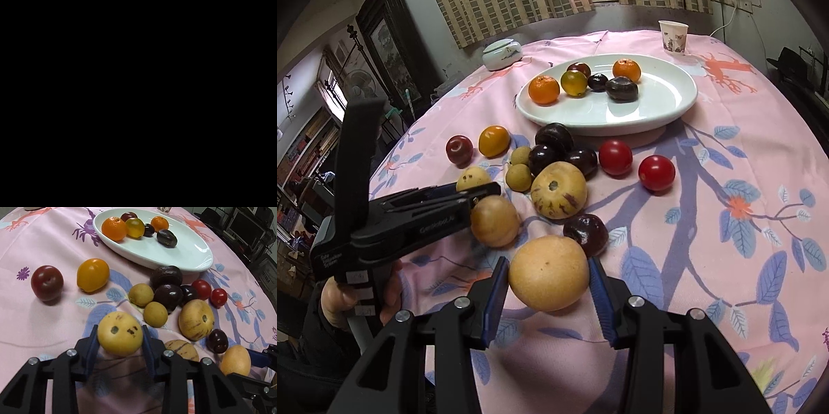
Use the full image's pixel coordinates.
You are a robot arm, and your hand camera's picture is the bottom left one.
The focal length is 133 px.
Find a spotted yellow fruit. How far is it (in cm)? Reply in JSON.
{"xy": [119, 337], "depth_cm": 9.2}
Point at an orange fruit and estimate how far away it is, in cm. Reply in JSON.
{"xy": [93, 275], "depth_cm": 14.3}
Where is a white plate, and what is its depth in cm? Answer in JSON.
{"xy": [184, 252], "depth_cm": 24.7}
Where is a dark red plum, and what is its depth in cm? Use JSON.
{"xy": [47, 283], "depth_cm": 12.5}
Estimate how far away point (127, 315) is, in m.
0.105
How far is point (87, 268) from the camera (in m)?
0.143
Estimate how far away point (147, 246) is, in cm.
23.4
